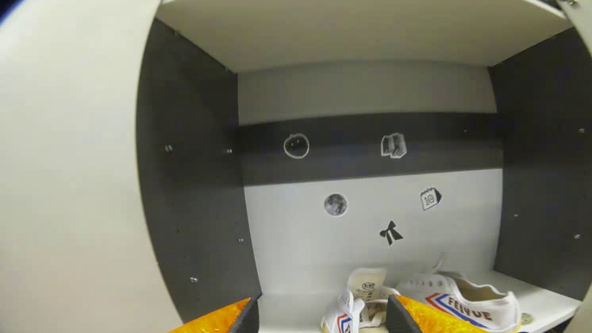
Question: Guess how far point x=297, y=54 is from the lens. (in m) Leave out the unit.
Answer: 0.363

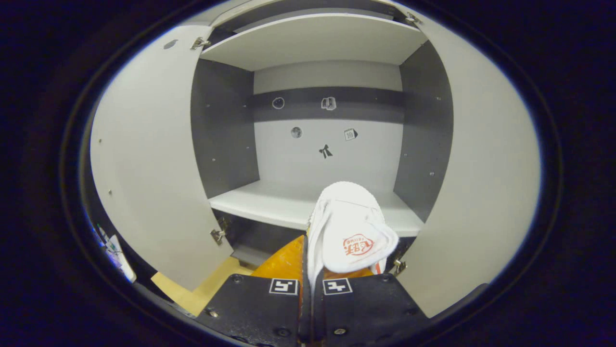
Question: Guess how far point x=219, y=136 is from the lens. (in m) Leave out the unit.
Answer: 0.355

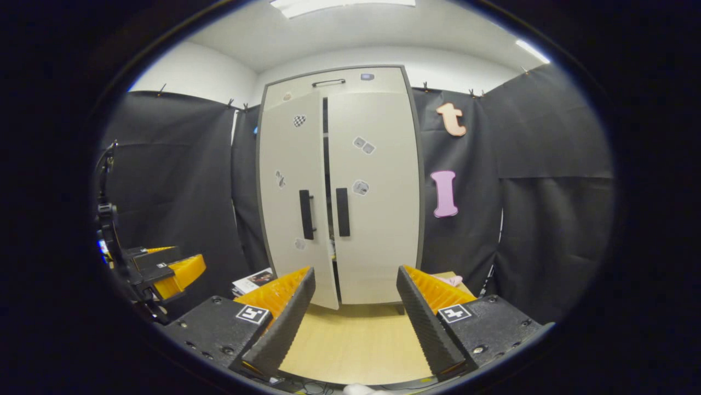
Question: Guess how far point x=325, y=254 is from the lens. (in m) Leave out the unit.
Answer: 0.462

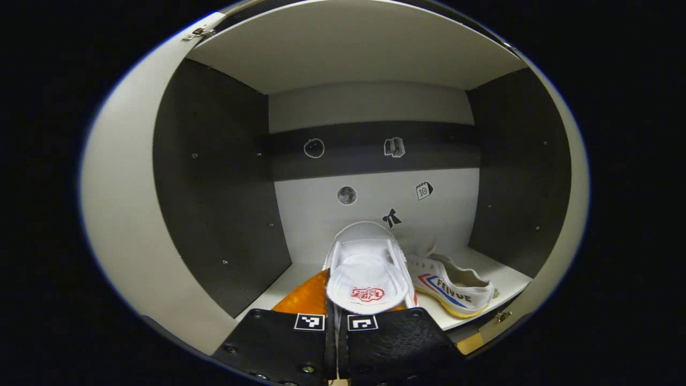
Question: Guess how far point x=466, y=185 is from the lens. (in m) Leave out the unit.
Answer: 0.287

